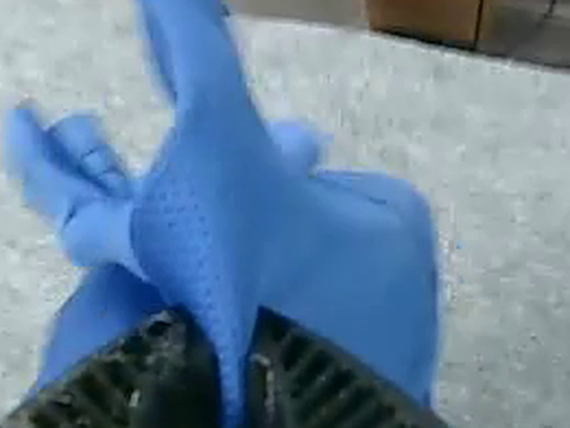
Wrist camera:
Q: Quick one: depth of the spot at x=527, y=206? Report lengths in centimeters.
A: About 42.5 cm.
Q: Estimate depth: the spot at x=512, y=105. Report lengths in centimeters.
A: 45.0 cm or so.
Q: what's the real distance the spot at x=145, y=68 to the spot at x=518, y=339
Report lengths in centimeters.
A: That's roughly 21.9 cm.
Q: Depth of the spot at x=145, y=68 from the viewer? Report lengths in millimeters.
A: The depth is 482 mm.
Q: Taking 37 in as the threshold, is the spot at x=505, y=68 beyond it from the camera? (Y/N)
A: N
